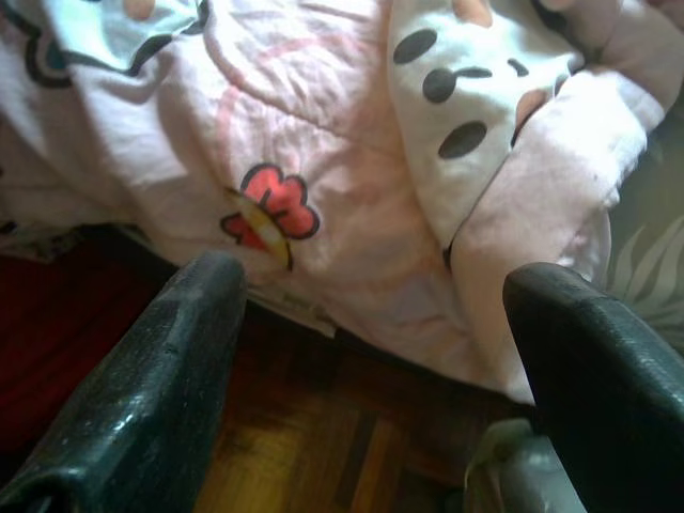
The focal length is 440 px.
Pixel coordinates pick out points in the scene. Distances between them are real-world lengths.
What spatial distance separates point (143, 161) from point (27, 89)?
120 millimetres

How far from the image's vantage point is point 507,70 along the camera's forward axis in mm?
215

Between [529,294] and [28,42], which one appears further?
[28,42]

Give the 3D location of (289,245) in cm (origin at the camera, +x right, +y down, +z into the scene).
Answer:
(-3.3, -0.8, 28.1)

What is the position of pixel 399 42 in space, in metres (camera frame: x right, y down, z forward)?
(0.032, -0.117, 0.231)

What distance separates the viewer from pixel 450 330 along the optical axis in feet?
0.944

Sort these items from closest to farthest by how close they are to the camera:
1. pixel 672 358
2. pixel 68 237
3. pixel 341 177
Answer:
pixel 672 358
pixel 341 177
pixel 68 237

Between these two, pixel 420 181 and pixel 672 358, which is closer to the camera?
pixel 672 358

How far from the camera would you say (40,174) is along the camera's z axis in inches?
13.30

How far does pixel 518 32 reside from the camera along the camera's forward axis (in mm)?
227

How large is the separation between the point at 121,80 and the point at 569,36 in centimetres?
28.5

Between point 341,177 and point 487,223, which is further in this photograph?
point 341,177

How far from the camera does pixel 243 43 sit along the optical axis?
303mm

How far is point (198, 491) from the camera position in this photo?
72 mm

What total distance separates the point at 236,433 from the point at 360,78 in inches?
21.55

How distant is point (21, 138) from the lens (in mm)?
323

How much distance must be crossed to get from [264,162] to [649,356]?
0.811ft

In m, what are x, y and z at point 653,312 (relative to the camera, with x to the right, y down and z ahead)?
(0.189, 0.033, 0.252)

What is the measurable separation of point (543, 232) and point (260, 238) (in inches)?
7.09

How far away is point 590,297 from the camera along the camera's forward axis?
74mm

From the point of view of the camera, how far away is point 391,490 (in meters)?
0.577

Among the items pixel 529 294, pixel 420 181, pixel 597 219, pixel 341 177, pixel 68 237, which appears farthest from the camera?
pixel 68 237

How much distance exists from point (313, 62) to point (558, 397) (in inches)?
10.70
